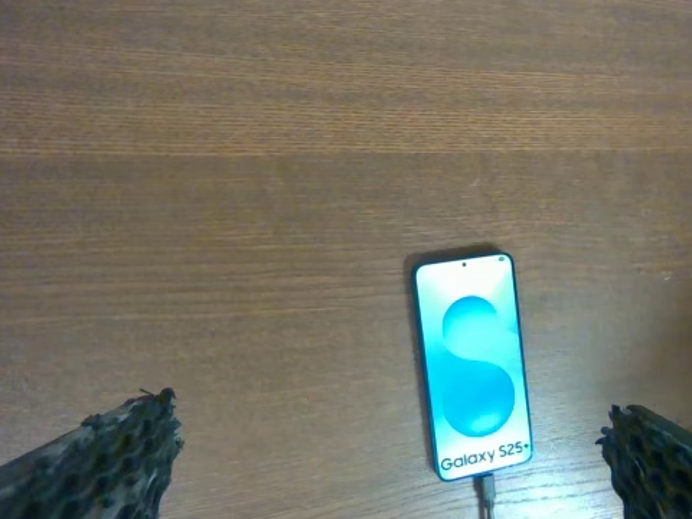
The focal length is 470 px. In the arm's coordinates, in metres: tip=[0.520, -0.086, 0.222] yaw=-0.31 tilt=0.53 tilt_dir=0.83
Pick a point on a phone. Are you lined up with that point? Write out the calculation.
Phone: at (464, 289)
Where the gripper would land: (317, 317)
Offset right in the picture ≈ 0.101 m
Offset up in the picture ≈ 0.020 m
Picture right, in the arm's axes = (cos(yaw), sin(yaw)) = (cos(-0.31), sin(-0.31)) = (0.952, -0.305)
Picture up, in the arm's axes = (-sin(yaw), cos(yaw)) = (0.305, 0.952)
Move = offset right · picture right + offset up · picture up = 0.101 · (0.952, -0.305) + 0.020 · (0.305, 0.952) = (0.102, -0.012) m
New position = tip + move = (0.520, -0.086) + (0.102, -0.012) = (0.622, -0.098) m
Length of the move = √(0.102² + (-0.012)²) = 0.103 m
Lined up (within 0.02 m)? 0.103 ≥ 0.02, so no
